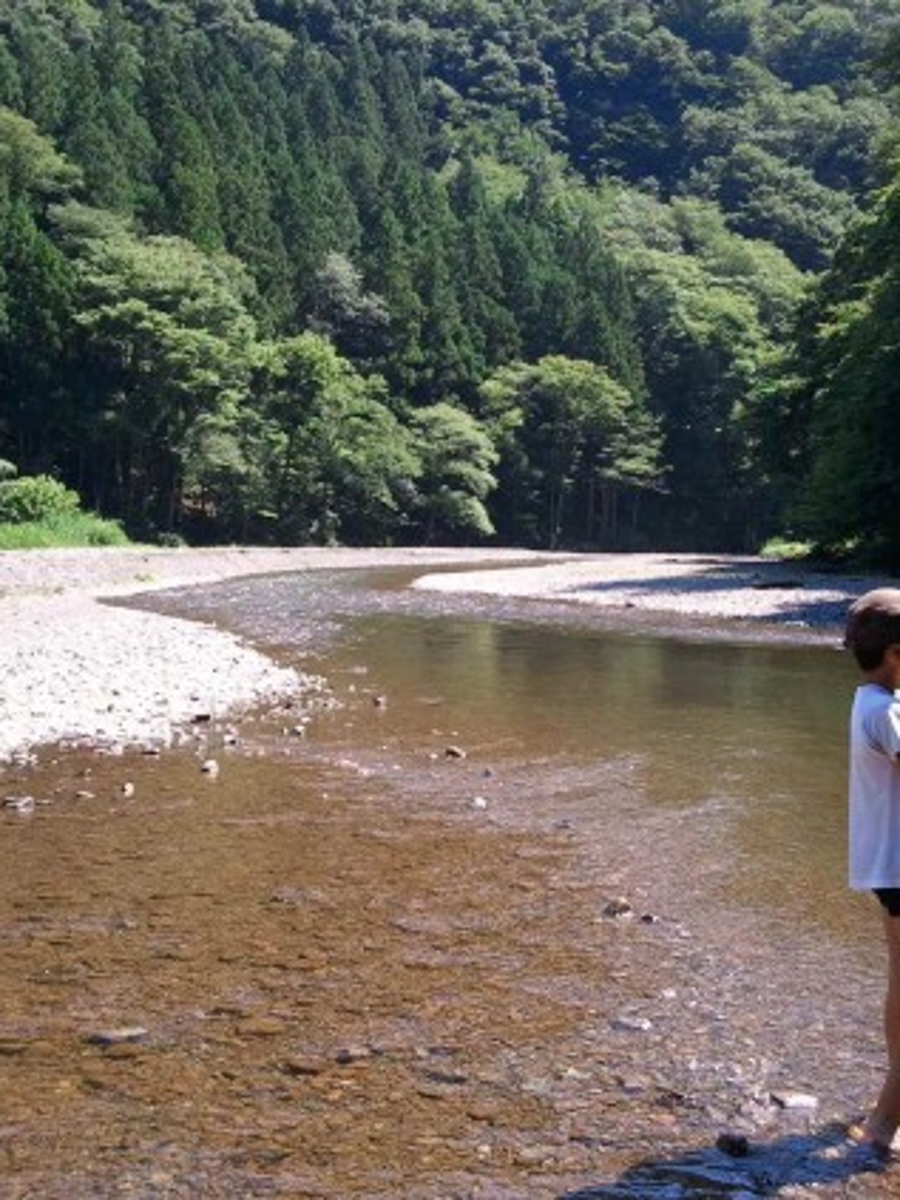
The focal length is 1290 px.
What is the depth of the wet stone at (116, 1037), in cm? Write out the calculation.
Endpoints: (85, 1040), (149, 1032)
Actual size ≈ 26.7 cm
Size in pixels = √((149 − 85)² + (1040 − 1032)²) = 64 px
Depth = focal length × actual size ÷ size in pixels = 1290 × 26.7 ÷ 64 = 538.2 cm
